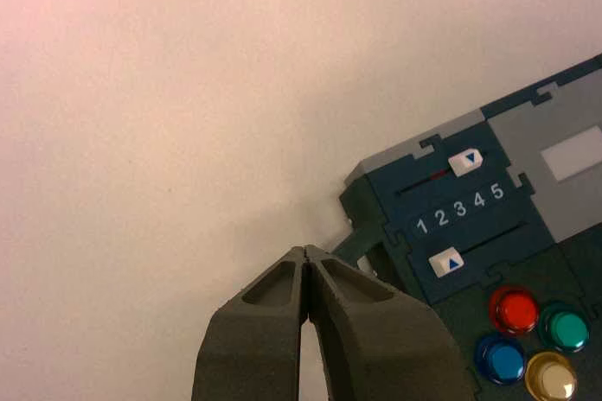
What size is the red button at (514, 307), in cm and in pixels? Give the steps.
Actual size: about 3.2 cm
Opposite edges: (514, 286), (514, 334)
Apparent size = 334 - 286 = 48 px
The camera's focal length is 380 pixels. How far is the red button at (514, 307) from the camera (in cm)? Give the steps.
Distance from the camera = focal length * actual size / apparent size = 380 * 3.2 / 48 = 25.3 cm
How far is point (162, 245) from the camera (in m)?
0.349
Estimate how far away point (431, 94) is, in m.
0.368
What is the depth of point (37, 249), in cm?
35.1
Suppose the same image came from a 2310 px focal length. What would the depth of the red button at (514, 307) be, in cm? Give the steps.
Distance from the camera = focal length * actual size / apparent size = 2310 * 3.2 / 48 = 154.0 cm
